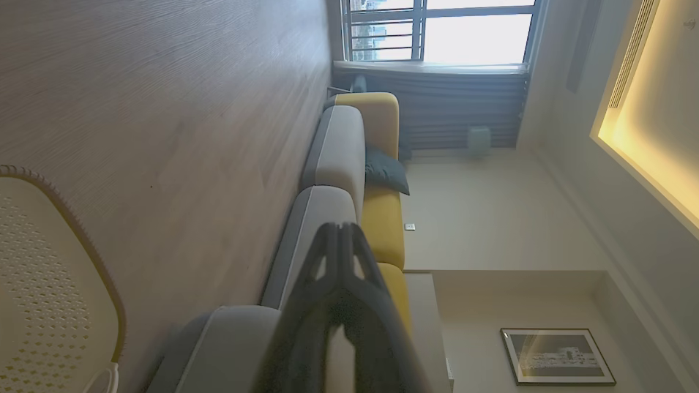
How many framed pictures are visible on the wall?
One framed picture
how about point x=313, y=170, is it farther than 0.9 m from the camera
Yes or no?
Yes.
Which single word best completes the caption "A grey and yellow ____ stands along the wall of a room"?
Sofa
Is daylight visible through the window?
Yes, it is.
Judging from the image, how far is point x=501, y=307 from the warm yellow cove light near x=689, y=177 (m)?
1.7
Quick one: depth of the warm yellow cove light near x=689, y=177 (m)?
2.5
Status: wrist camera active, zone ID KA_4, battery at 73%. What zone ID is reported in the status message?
KA_4
